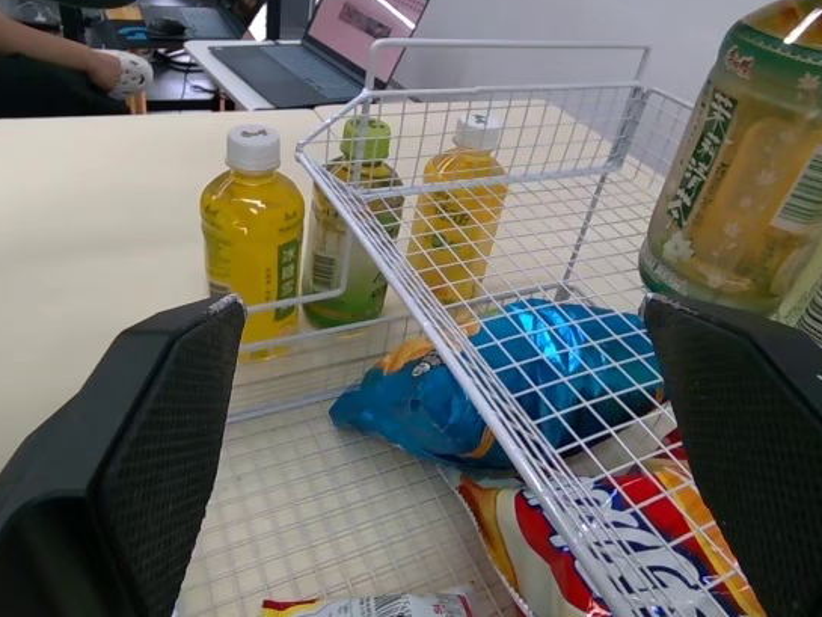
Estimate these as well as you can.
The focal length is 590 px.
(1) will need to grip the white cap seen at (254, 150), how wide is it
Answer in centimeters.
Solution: Roughly 3.1 cm
